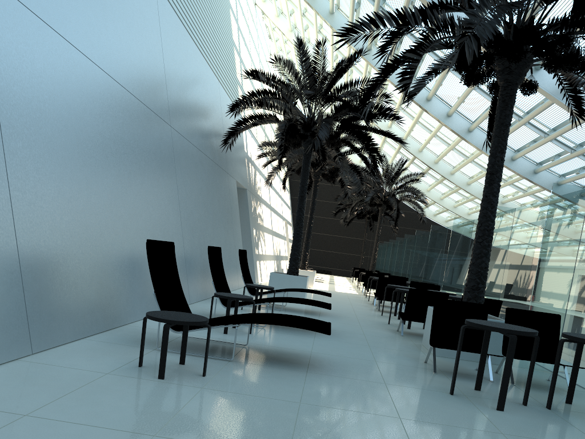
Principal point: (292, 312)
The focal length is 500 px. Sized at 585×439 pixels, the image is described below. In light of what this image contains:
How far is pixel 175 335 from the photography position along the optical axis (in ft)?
20.4

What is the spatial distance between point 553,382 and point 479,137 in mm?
15826

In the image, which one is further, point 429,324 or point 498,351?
point 429,324

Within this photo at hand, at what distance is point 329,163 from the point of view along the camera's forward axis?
61.0 ft

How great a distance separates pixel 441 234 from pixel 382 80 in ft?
26.2

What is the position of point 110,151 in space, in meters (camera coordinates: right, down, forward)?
(-2.36, -2.08, 6.45)

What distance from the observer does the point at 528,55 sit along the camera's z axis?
7108 millimetres

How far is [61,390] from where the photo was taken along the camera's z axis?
3636mm

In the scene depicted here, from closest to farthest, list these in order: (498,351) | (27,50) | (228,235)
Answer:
1. (27,50)
2. (498,351)
3. (228,235)

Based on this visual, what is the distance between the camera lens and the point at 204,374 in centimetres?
450

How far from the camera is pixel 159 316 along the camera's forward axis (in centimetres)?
434

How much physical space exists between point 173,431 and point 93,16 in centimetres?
574

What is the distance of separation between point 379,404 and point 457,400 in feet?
3.24

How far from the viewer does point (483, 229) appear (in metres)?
7.52

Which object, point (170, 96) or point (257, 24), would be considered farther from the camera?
point (257, 24)

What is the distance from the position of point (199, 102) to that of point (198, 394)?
934 cm

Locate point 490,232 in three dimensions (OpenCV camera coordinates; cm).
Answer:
(299, -121, 752)

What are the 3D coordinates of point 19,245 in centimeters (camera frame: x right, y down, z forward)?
(-242, -59, 441)

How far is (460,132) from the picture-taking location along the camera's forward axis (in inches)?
726

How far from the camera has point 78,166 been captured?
5.58 meters

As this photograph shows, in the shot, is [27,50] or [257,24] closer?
[27,50]

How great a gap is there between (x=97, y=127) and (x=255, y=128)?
51.6 ft

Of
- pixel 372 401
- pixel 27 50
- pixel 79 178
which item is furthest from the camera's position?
pixel 79 178
